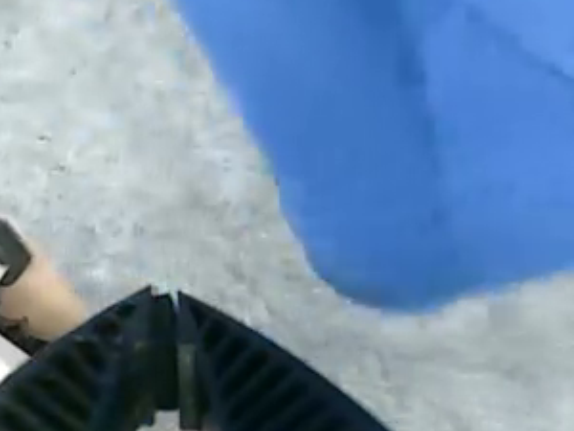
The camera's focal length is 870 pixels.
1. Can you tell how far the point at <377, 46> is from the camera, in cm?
14.0
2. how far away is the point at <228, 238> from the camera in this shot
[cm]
19.0
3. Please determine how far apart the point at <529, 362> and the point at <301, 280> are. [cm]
5.1
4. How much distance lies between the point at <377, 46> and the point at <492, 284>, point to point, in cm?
5.8
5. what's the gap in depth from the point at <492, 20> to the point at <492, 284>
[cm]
4.0
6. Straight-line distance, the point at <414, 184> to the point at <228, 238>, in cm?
4.8
